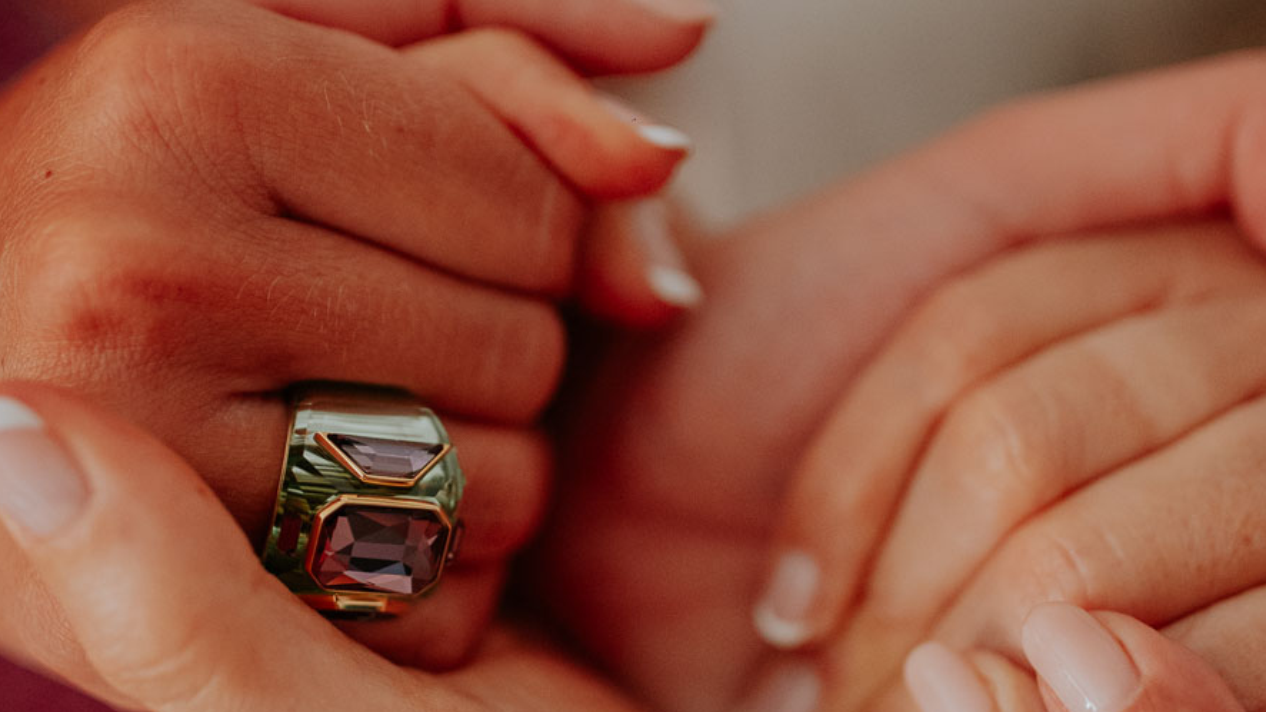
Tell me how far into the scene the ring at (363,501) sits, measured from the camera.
About 8 inches.

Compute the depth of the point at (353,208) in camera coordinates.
I'd estimate 9 inches.

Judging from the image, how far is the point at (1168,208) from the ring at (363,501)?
It's about 5 inches.

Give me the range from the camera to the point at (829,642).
About 10 inches.

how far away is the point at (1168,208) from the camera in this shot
11 inches from the camera.

